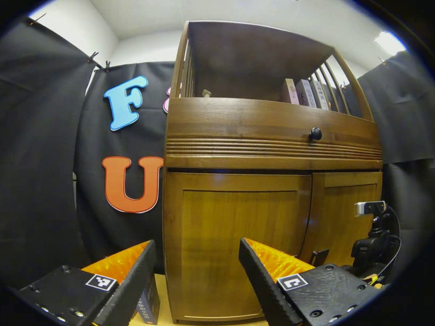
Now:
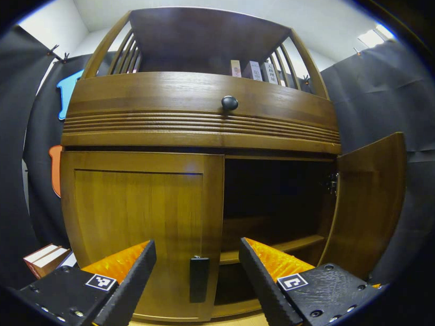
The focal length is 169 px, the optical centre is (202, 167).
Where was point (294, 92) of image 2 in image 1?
[351, 119]
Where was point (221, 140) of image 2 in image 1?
[309, 164]
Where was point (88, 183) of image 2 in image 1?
[197, 202]
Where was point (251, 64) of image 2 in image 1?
[303, 82]
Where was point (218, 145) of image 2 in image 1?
[307, 168]
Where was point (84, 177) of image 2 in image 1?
[194, 197]
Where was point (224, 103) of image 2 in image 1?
[313, 134]
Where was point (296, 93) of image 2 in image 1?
[352, 120]
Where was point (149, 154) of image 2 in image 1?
[258, 176]
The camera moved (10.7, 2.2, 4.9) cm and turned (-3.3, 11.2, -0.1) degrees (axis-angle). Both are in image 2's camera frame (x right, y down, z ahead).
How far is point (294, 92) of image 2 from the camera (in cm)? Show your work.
In image 1: (351, 119)
Lens distortion: too large to triangulate
Estimated depth ≈ 26.3 cm
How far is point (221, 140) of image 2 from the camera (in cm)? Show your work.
In image 1: (309, 164)
Lens distortion: too large to triangulate
Estimated depth ≈ 23.3 cm
